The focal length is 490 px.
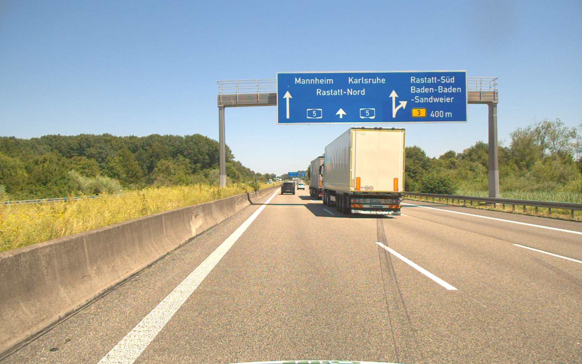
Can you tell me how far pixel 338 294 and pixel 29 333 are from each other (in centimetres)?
381

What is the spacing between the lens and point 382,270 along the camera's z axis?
8678 mm

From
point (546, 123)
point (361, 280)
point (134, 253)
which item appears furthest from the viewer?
point (546, 123)

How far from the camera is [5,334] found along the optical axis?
4386mm

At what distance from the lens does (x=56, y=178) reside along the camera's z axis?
2213 inches

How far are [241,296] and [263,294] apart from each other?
0.99 ft

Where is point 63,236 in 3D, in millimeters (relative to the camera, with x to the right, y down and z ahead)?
(-3072, 696, 6641)

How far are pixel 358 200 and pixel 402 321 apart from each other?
1636 centimetres

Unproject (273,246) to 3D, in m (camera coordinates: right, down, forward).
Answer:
(-0.42, 1.51, 11.97)

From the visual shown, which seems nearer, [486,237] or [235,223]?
[486,237]

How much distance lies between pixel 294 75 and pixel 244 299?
96.7ft

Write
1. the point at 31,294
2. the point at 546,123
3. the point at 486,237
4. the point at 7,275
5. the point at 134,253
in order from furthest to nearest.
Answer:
the point at 546,123 → the point at 486,237 → the point at 134,253 → the point at 31,294 → the point at 7,275

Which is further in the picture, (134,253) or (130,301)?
(134,253)

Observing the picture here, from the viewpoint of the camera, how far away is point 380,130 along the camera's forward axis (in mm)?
21517

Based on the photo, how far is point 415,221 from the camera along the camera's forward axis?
20716mm

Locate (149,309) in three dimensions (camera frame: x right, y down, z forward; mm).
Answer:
(-1694, 1454, 5887)

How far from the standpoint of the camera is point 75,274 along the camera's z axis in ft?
20.1

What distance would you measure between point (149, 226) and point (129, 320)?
4190 mm

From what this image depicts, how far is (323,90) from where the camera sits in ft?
114

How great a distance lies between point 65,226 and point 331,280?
4.03 meters

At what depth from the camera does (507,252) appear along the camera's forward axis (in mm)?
11428

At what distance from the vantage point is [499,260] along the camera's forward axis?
33.2 feet
